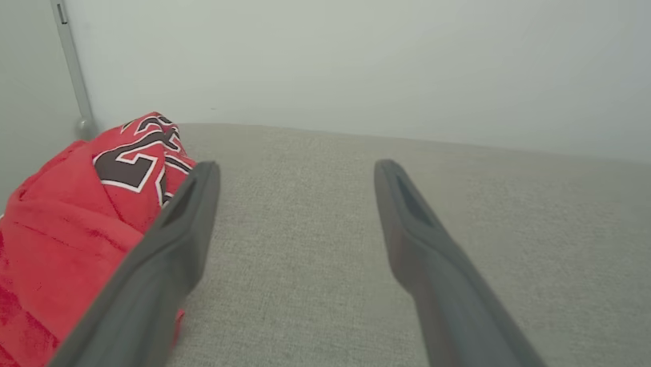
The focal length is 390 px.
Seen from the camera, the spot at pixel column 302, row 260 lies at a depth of 29.6 centimetres.
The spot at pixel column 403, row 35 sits 61.2 centimetres from the camera.
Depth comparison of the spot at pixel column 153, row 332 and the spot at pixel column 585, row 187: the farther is the spot at pixel column 585, row 187.
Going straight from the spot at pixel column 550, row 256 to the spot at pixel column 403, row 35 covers 42.4 centimetres.
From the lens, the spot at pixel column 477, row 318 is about 6.6 centimetres away.
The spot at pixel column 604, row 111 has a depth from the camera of 62.7 centimetres.
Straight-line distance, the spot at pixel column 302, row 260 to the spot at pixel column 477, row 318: 23.6 centimetres.
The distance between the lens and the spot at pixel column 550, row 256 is 30.7 centimetres.
